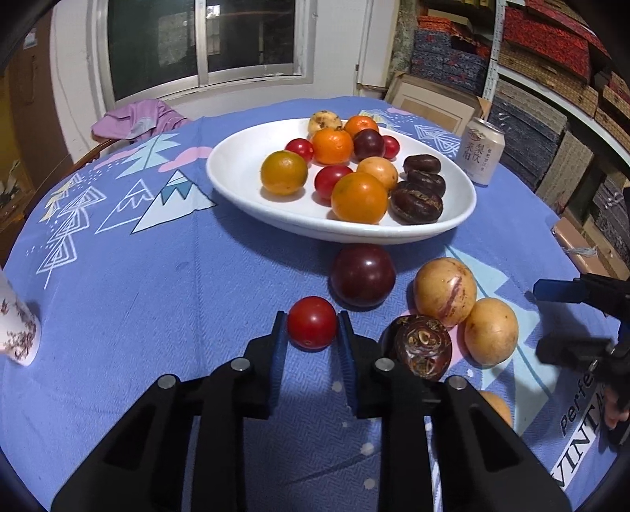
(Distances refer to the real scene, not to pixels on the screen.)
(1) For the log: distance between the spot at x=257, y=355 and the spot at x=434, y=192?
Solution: approx 6.9 inches
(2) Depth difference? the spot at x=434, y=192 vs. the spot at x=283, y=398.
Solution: Close to 2.6 inches.
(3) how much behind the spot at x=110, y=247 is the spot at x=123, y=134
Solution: Approximately 18.2 inches.
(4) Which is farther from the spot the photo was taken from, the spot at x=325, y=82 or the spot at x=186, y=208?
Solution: That's the spot at x=325, y=82.
